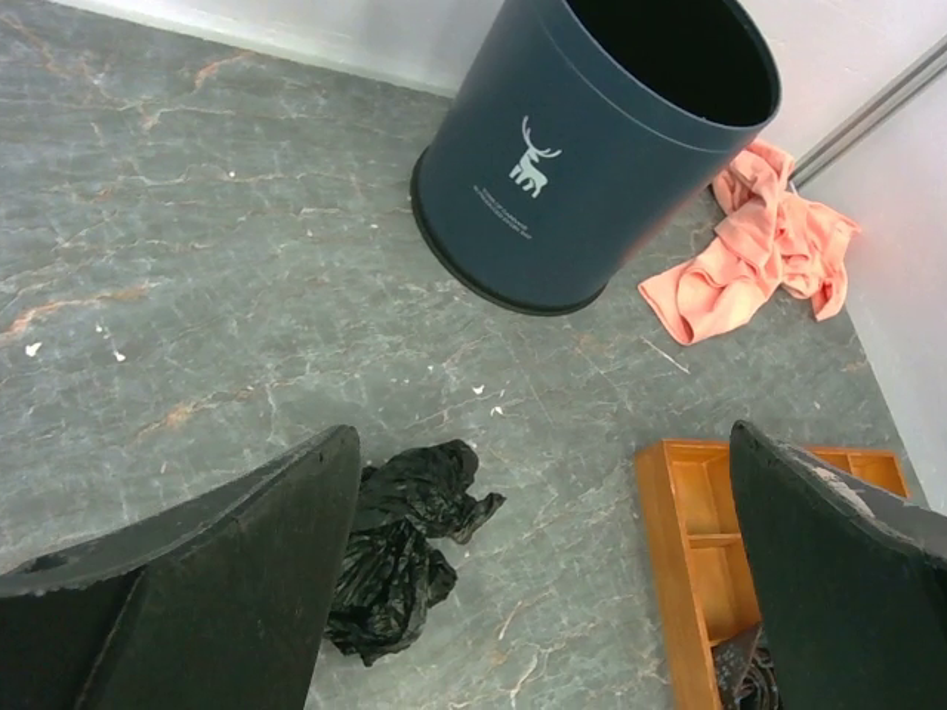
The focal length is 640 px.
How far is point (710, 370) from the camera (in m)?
0.72
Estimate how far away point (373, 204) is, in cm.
59.2
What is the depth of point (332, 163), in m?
0.59
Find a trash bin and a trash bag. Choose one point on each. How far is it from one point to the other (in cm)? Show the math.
Trash bin: pixel (620, 92), depth: about 41.8 cm
Trash bag: pixel (416, 503), depth: about 40.9 cm
Offset across the image: about 29.8 cm
Depth offset = 41.8 - 40.9 = 0.9 cm
Total distance = sqrt(offset across the image^2 + depth offset^2) = sqrt(29.8^2 + 0.9^2) = 29.8 cm
